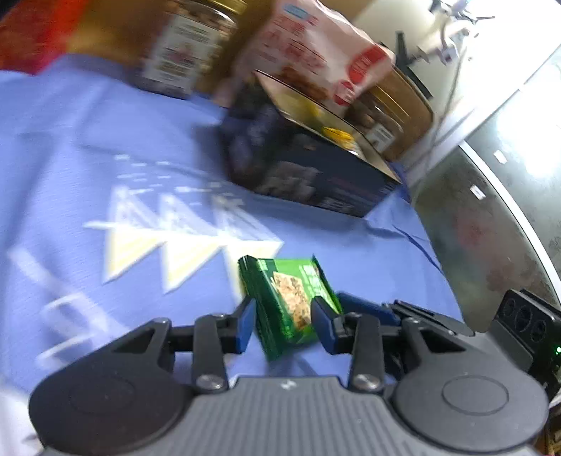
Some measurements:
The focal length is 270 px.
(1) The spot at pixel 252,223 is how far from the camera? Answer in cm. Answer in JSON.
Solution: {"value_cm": 22.3}
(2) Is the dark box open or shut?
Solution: Open
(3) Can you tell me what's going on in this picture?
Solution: A black robot gripper is at a small green packet on a blue patterned cloth, with a dark box, jars and a bag further back.
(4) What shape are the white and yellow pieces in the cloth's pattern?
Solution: Triangles
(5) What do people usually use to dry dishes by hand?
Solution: A tea towel
